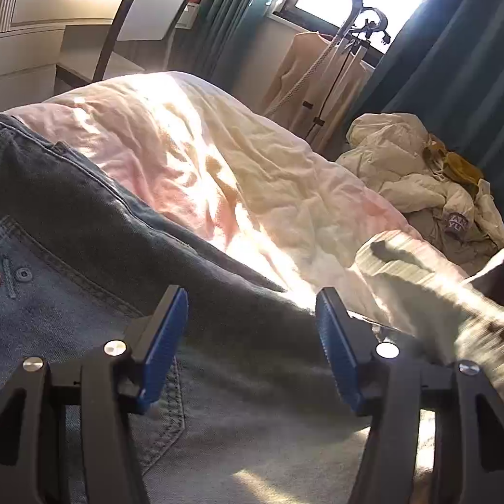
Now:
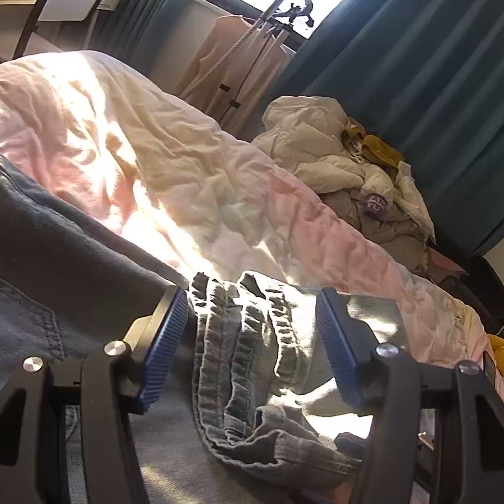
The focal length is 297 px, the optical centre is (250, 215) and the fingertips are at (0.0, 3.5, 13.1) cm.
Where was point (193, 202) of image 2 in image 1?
[292, 225]
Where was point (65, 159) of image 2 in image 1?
[167, 181]
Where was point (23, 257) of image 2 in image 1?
[139, 277]
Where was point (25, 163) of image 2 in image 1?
[128, 184]
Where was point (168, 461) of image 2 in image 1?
[263, 464]
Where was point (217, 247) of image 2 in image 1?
[314, 268]
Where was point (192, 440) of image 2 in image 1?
[286, 446]
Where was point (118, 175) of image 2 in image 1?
[220, 198]
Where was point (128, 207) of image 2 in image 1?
[231, 229]
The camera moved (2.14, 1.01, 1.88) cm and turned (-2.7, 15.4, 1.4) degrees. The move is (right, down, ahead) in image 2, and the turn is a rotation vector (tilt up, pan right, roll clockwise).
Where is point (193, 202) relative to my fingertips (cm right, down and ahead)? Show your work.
In image 1: (292, 225)
Lens distortion: small
With the camera's turn undone = (292, 225) rotated by (2.7, -15.4, -1.4) degrees = (212, 211)
Parallax in x = 212 - 193 = 19 px
Pixels from centre = 212 - 250 = -38 px
Depth = (focal length × move right - pixels from centre × move ahead) / parallax = (297 × 2.14 - (-38) × 1.88) / 19 = (635.58 - (-71.44)) / 19 = 707.02 / 19 = 37.2 cm
Right of the camera = (x - centre x) × depth / focal length = (193 - 250) × 37.2 / 297 = -7.1 cm
Down from the camera = (y - centre y) × depth / focal length = (202 - 215) × 37.2 / 297 = -1.6 cm
Offset = (right, down, depth) - fingertips = (-7.1, -1.6, 37.2) - (0.0, 3.5, 13.1) = (-7.1, -5.1, 24.1) cm
Between the fingers? no
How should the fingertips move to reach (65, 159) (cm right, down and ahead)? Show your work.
In image 1: (167, 181)
Lens distortion: too large to triangulate
Depth by eye ≈ 27.7 cm
Right of the camera ≈ -20.4 cm
Down from the camera ≈ -6.1 cm
Offset = (right, down, depth) - fingertips = (-20.4, -6.1, 27.7) - (0.0, 3.5, 13.1) = (-20.4, -9.6, 14.6) cm
Between the fingers? no
